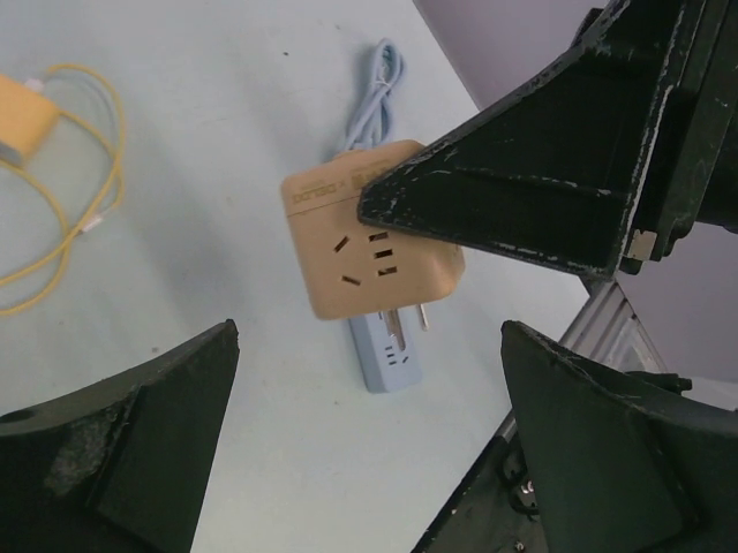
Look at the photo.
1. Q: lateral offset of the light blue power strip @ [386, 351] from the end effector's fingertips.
Right: 1.4 centimetres.
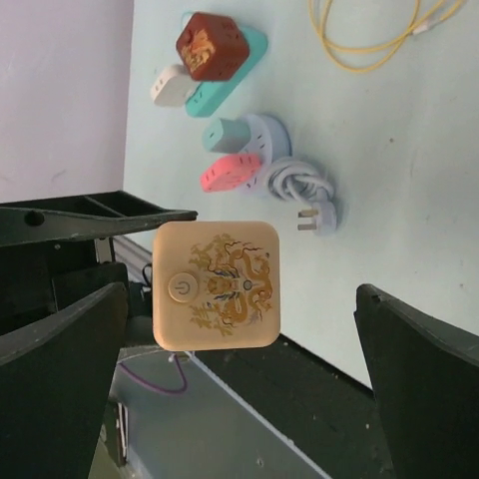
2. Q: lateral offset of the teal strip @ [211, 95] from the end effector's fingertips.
Left: 4.3 centimetres.
